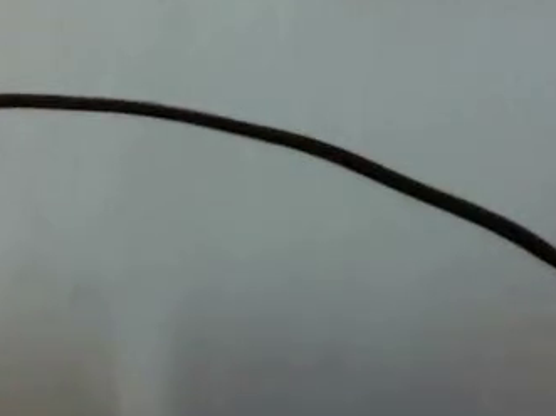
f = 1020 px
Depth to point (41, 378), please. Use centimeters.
15.4 cm.
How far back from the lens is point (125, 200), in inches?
6.0 in.
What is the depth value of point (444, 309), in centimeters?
14.1 cm.
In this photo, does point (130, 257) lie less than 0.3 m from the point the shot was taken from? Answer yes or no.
Yes.
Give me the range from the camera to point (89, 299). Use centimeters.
15.3 cm.
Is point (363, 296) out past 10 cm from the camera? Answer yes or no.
Yes.
